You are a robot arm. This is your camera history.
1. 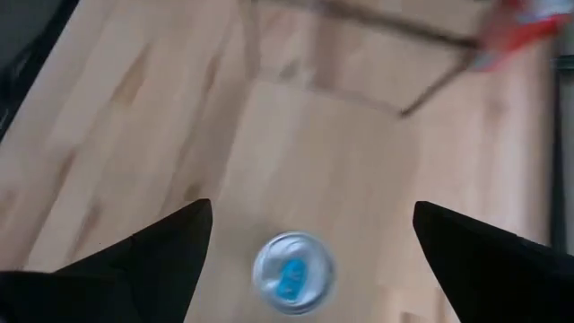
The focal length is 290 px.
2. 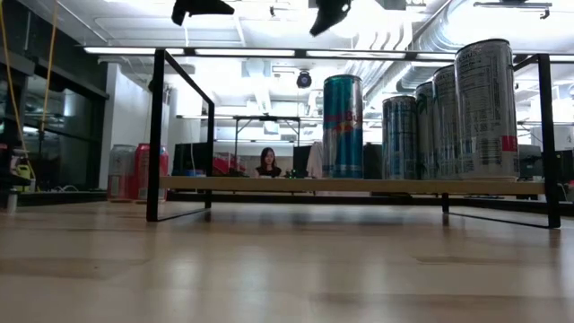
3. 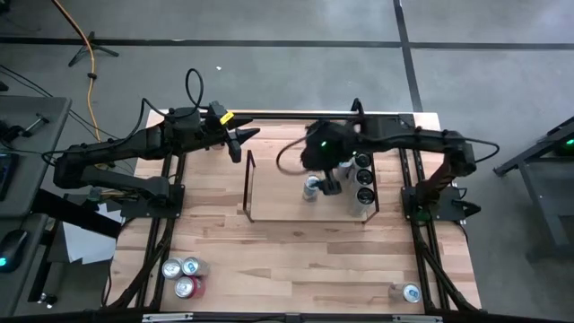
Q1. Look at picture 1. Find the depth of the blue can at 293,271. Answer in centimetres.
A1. 31.3

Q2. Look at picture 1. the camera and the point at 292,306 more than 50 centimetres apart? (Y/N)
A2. N

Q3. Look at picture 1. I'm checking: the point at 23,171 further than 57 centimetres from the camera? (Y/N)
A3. N

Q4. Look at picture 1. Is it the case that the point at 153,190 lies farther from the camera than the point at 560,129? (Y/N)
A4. N

